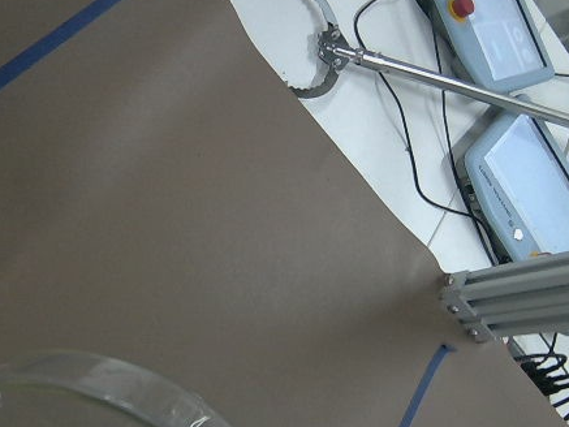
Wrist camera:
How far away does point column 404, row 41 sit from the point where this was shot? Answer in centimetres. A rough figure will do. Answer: 85 centimetres
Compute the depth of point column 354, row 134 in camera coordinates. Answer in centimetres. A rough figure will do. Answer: 76 centimetres
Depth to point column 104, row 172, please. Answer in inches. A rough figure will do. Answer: 16 inches
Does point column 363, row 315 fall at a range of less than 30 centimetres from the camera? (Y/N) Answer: N
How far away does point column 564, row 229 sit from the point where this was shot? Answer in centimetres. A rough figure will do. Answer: 88 centimetres
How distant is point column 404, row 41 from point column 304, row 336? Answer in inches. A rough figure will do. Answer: 21 inches
